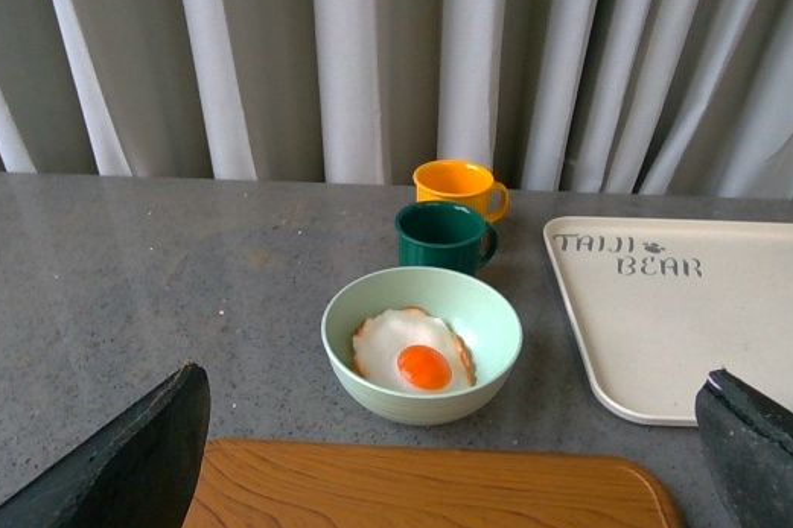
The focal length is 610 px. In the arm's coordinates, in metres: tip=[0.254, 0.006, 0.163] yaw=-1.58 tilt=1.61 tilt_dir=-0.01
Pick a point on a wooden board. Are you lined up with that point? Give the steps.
Wooden board: pixel (297, 527)
Spot straight below the gripper: below the picture
Offset right in the picture ≈ -0.052 m
Offset up in the picture ≈ 0.134 m
Picture right, in the arm's axes = (cos(yaw), sin(yaw)) = (cos(-1.58), sin(-1.58)) = (-0.009, -1.000)
Picture up, in the arm's axes = (-sin(yaw), cos(yaw)) = (1.000, -0.009)
Move = offset right * picture right + offset up * picture up = -0.052 * (-0.009, -1.000) + 0.134 * (1.000, -0.009) = (0.134, 0.051) m
New position = tip + move = (0.254, 0.006) + (0.134, 0.051) = (0.388, 0.057) m
Length of the move = sqrt(0.134^2 + 0.051^2) = 0.143 m
Lined up (within 0.02 m)? 0.143 >= 0.02, so no
